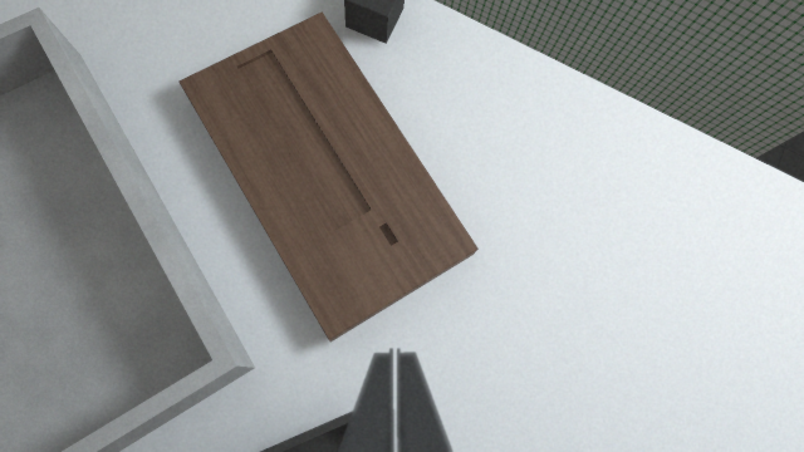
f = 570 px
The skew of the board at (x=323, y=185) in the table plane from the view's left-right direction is 58°.
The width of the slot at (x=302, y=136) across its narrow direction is 2.5cm.
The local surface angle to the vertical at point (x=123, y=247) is 90°.
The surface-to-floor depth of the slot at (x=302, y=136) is 0.3cm.
